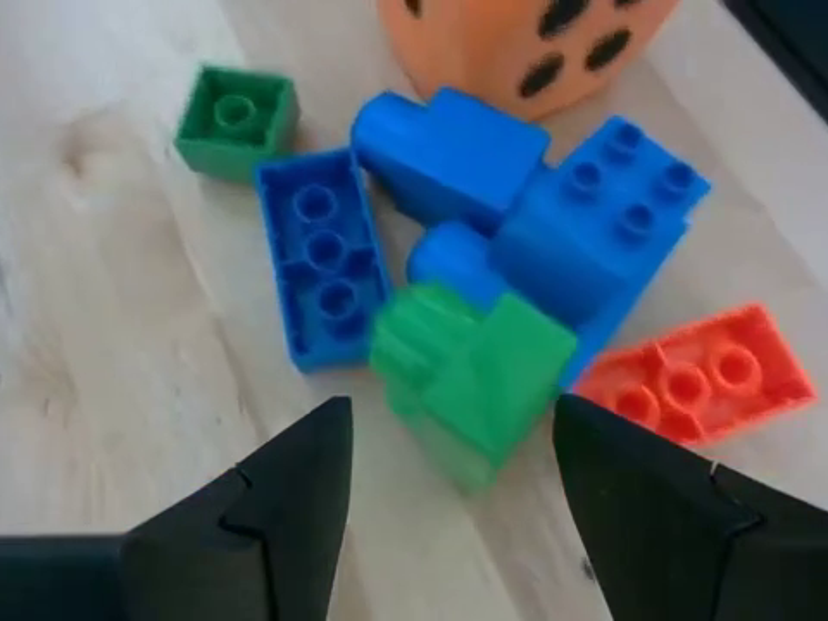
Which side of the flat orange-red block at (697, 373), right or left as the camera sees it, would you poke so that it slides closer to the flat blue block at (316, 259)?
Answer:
right
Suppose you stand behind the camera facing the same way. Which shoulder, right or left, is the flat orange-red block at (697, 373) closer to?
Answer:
right
